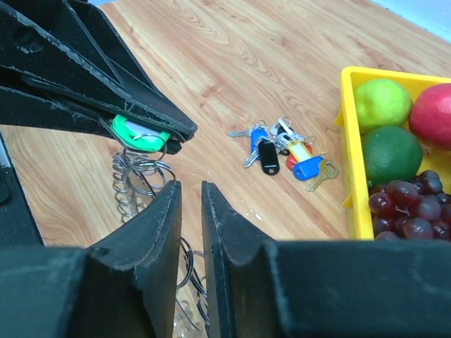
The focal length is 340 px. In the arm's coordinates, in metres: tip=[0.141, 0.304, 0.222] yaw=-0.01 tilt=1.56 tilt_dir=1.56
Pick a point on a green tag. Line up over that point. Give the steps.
Green tag: pixel (127, 130)
Going straight down, the gripper lands at: (189, 311)
Gap right in the image ≈ -0.020 m
Gap up in the image ≈ 0.008 m
Image right, in the arm's axes = (cos(yaw), sin(yaw)) = (cos(-0.01), sin(-0.01)) = (1.000, -0.010)
Image up, in the arm's axes = (-sin(yaw), cos(yaw)) = (0.010, 1.000)
Move = gap right · image right + gap up · image up = -0.020 · (1.000, -0.010) + 0.008 · (0.010, 1.000) = (-0.020, 0.008) m
Goal = tip + move = (0.141, 0.304) + (-0.020, 0.008) = (0.121, 0.312) m
Length of the move = √((-0.020)² + 0.008²) = 0.022 m
Lined up to begin with (within 0.02 m)? 0.022 ≥ 0.02, so no
